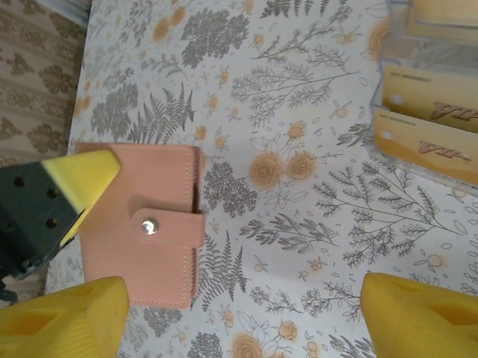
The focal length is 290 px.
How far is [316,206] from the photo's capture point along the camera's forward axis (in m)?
0.281

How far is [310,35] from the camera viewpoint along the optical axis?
31.2cm

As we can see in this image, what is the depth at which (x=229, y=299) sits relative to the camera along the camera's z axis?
1.068 feet

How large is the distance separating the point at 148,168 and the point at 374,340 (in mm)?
146

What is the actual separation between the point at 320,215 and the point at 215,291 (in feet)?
0.508

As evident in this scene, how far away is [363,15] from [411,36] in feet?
0.175

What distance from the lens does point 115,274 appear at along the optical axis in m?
0.187

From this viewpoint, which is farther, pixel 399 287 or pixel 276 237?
pixel 276 237

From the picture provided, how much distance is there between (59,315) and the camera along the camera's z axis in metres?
0.069

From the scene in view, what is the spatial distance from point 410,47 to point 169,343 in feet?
1.385

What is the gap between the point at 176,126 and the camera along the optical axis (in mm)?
421

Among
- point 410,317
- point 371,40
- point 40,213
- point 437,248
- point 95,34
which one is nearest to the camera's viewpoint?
point 410,317

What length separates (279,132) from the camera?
1.042ft

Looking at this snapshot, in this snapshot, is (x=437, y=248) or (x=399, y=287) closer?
(x=399, y=287)

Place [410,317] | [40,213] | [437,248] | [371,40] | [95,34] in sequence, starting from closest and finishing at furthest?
[410,317], [40,213], [437,248], [371,40], [95,34]

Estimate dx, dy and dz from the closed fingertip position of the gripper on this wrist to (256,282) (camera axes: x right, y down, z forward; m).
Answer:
(0.014, 0.074, 0.215)

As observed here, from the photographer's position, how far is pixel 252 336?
30.2cm

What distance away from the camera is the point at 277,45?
0.336 metres

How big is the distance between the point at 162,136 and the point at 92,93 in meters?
0.270

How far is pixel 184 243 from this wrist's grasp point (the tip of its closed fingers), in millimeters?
88

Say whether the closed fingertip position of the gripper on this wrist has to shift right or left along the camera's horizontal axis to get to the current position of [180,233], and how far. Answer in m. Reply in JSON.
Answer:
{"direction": "left", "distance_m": 0.038}

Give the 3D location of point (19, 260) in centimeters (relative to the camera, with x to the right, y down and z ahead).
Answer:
(-12.8, 4.7, 16.6)

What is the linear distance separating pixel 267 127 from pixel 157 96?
21.8 cm

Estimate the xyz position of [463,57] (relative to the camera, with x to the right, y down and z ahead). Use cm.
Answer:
(17.5, -9.6, 22.8)

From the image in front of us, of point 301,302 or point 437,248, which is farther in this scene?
point 301,302

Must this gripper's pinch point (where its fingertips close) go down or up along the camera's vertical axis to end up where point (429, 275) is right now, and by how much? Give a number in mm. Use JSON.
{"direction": "down", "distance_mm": 39}

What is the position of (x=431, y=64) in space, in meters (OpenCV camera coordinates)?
(0.159, -0.096, 0.241)
